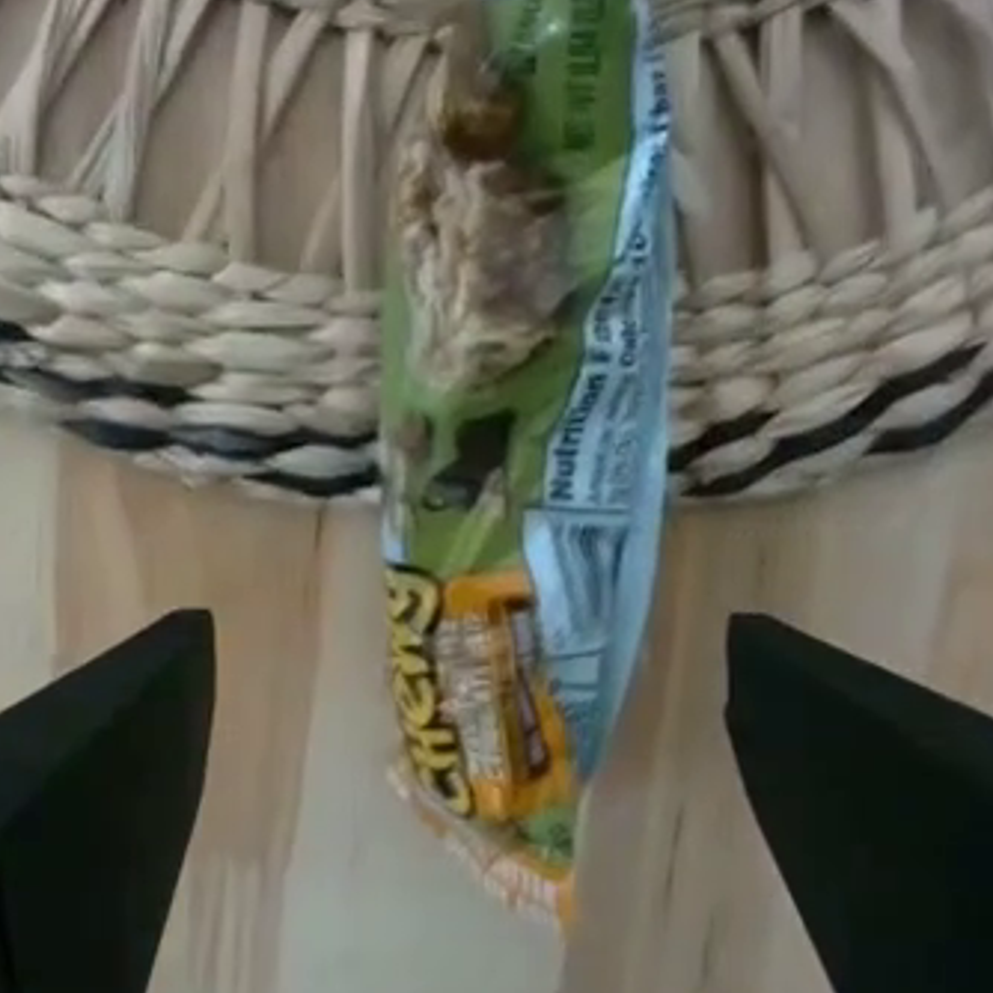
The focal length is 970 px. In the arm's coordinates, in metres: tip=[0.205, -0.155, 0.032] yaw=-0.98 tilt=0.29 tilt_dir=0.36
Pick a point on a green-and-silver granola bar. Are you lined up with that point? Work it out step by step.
Green-and-silver granola bar: pixel (518, 385)
Going straight down, the gripper lands at: (462, 637)
Offset right in the picture ≈ 0.006 m
Offset up in the picture ≈ 0.029 m
Picture right, in the arm's axes = (cos(yaw), sin(yaw)) = (cos(-0.98), sin(-0.98)) = (0.557, -0.830)
Picture up, in the arm's axes = (-sin(yaw), cos(yaw)) = (0.830, 0.557)
Move = offset right × picture right + offset up × picture up = 0.006 × (0.557, -0.830) + 0.029 × (0.830, 0.557) = (0.027, 0.011) m
New position = tip + move = (0.205, -0.155) + (0.027, 0.011) = (0.232, -0.144) m
Length of the move = √(0.027² + 0.011²) = 0.029 m
Lined up (within 0.02 m)? 0.029 ≥ 0.02, so no
